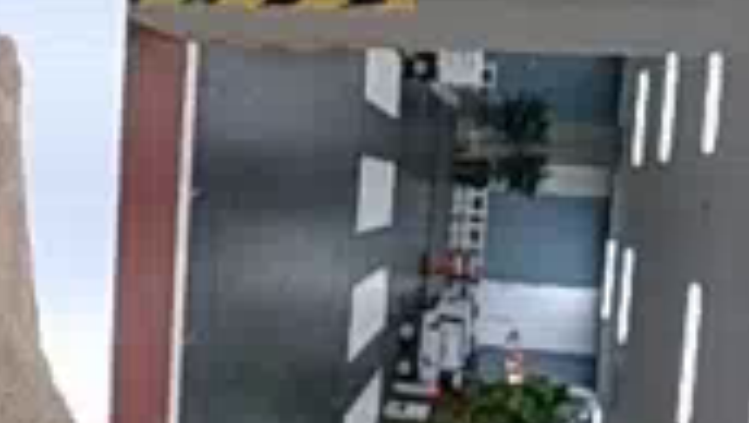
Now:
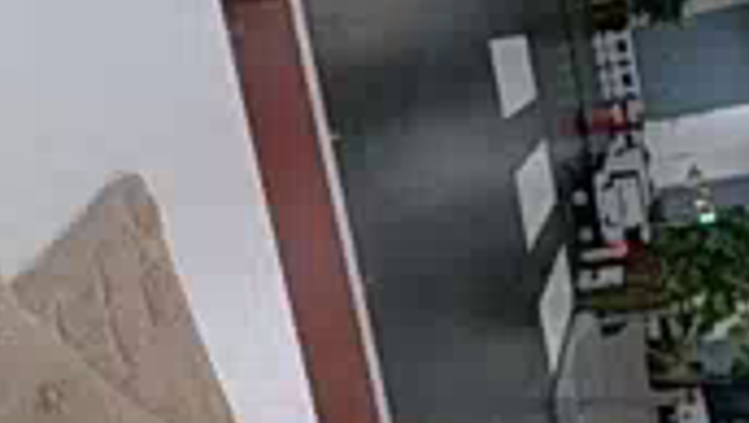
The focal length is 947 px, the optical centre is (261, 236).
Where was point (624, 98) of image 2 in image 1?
[468, 252]
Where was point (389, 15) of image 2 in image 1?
[276, 100]
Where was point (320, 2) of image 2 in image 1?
[214, 62]
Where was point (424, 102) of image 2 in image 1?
[287, 192]
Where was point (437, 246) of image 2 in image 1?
[264, 332]
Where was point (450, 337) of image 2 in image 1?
out of view
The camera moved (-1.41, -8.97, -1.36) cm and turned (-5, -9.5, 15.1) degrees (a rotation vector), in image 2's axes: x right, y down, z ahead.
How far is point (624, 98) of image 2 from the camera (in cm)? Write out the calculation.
Match in image 1: (468, 252)
Lens distortion: small
With the camera's turn undone = (468, 252) rotated by (5, 9.5, -15.1) degrees = (626, 90)
Parallax in y = 90 − 98 = -8 px, too small to triangulate
Depth ≈ 878.6 cm
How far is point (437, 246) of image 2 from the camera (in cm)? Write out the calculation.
Match in image 1: (264, 332)
Lens distortion: small
With the camera's turn undone = (264, 332) rotated by (5, 9.5, -15.1) degrees = (435, 226)
Parallax in y = 226 − 246 = -20 px
Pixels from centre = 226 − 236 = -10 px
Depth = (focal length × move down − pixels from centre × move ahead) ÷ parallax = (947 × (-8.97) − (-10) × (-1.36)) ÷ (-20) = (-8494.59 − 13.6) ÷ (-20) = -8508.19 ÷ (-20) = 425.4 cm
